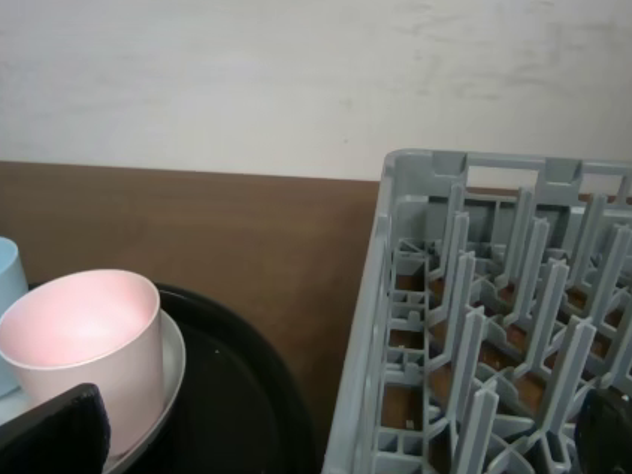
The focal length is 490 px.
In the comparison between the point at <48, 371> and the point at <93, 211>, the closer to the camera is the point at <48, 371>.
By my estimate, the point at <109, 391> is 0.233 metres from the camera.
Of the two, the point at <51, 208> and the point at <425, 235>, the farther is the point at <51, 208>.
